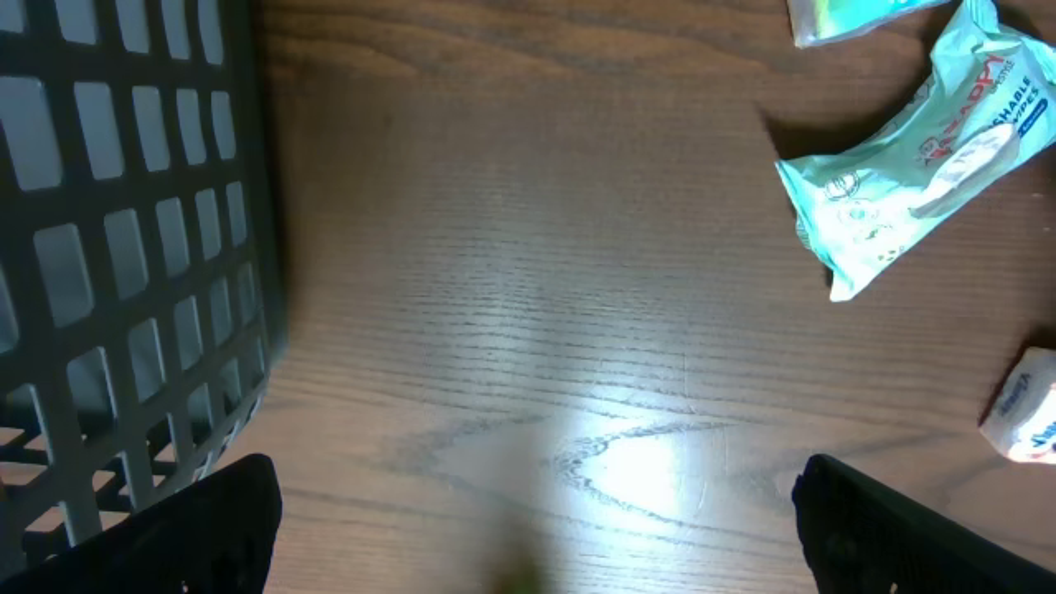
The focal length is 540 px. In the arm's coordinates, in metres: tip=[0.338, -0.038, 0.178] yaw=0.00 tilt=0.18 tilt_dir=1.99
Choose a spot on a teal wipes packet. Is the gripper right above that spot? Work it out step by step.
Teal wipes packet: pixel (875, 195)
Where the gripper would land: (557, 258)
Gap right in the picture ≈ 0.129 m
Gap up in the picture ≈ 0.039 m
Picture right, in the arm's axes = (cos(yaw), sin(yaw)) = (cos(0.00), sin(0.00)) = (1.000, 0.000)
Picture up, in the arm's axes = (-sin(yaw), cos(yaw)) = (0.000, 1.000)
Move = gap right × picture right + gap up × picture up = 0.129 × (1.000, 0.000) + 0.039 × (0.000, 1.000) = (0.129, 0.039) m
Goal = tip + move = (0.338, -0.038) + (0.129, 0.039) = (0.467, 0.001) m
Distance to move = √(0.129² + 0.039²) = 0.135 m
Lined up (within 0.02 m)? 0.135 ≥ 0.02, so no
